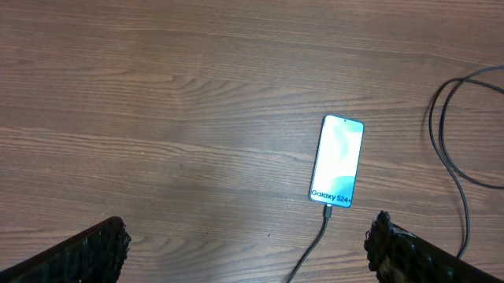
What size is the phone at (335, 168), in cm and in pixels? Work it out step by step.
True span ≈ 15.6 cm
Opposite edges: (329, 203), (345, 118)
Span in pixels = sqrt((345 - 329)^2 + (203 - 118)^2) = 86 px
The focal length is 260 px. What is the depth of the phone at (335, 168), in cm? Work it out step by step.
Distance = focal length * true span / span in pixels = 260 * 15.6 / 86 = 47.2 cm
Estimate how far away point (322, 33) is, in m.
0.496
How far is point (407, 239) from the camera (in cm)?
7.7
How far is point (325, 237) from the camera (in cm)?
44.2
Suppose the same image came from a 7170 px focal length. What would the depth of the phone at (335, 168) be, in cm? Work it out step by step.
Distance = focal length * true span / span in pixels = 7170 * 15.6 / 86 = 1300.6 cm
